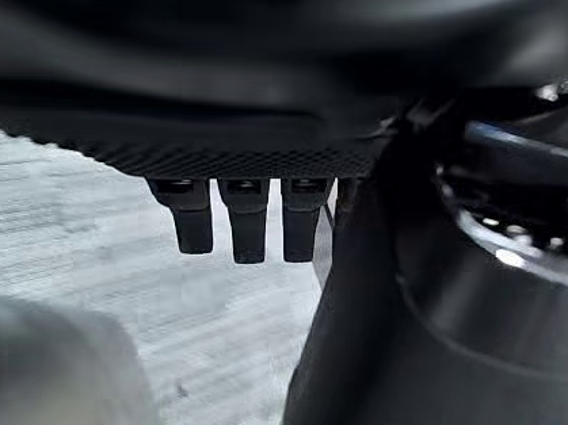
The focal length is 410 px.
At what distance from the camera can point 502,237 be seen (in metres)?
0.059

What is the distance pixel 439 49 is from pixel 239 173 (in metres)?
0.048

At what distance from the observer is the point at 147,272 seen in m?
0.613

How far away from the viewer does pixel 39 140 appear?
6.9cm

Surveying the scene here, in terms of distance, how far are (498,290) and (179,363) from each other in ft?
2.013

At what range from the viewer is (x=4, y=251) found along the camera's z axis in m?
0.557

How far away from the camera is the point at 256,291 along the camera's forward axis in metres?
0.674

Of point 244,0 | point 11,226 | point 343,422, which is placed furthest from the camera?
point 11,226

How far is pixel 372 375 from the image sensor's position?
69 millimetres

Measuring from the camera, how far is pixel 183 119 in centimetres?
6.4

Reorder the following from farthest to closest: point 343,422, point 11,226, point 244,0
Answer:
point 11,226, point 343,422, point 244,0

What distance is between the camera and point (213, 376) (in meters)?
0.617

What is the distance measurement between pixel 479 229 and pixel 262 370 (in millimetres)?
643

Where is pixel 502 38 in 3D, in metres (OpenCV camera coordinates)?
(0.028, -0.022, 0.053)

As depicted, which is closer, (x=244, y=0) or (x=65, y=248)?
(x=244, y=0)

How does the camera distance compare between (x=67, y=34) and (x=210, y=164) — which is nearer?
(x=67, y=34)

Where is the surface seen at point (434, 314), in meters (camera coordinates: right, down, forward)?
(0.023, 0.015, 0.061)

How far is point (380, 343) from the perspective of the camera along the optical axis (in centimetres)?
6.7

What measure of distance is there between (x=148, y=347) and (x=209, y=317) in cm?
9.6

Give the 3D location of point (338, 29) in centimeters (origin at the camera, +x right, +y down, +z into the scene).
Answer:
(0.7, -2.3, 5.2)

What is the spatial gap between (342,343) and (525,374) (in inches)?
1.12

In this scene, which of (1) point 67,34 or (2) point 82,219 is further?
(2) point 82,219
